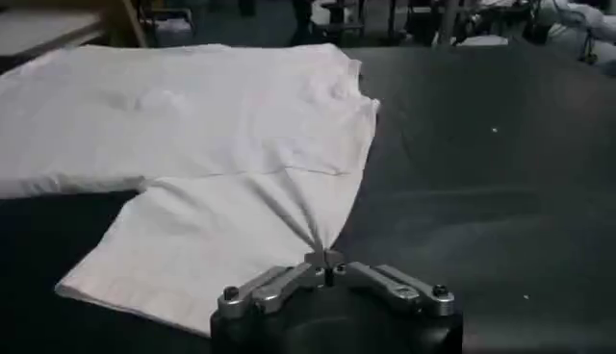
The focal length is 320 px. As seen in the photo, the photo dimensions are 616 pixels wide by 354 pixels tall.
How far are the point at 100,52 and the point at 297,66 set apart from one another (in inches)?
15.74

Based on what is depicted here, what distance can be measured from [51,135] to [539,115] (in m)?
0.579

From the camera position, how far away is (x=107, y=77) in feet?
1.606

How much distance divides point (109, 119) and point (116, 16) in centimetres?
95.9

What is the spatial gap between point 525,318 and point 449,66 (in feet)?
1.375

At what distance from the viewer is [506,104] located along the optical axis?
1.317 feet

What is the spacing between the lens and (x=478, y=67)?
1.631 feet

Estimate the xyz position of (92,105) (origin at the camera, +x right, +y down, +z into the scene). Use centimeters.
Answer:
(-29.2, -10.2, 41.7)

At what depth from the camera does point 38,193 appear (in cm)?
29.5

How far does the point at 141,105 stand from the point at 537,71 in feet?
1.933

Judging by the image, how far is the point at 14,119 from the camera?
0.389 metres

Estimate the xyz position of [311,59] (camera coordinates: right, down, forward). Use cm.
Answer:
(0.2, -20.5, 52.8)

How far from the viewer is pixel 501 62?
514 millimetres

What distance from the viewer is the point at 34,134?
361 millimetres

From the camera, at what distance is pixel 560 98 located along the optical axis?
0.410 metres

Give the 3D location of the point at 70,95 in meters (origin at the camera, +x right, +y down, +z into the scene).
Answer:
(-0.343, -0.122, 0.444)

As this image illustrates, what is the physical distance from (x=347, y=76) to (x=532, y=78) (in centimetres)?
27.5

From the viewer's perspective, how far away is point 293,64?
50.8 centimetres
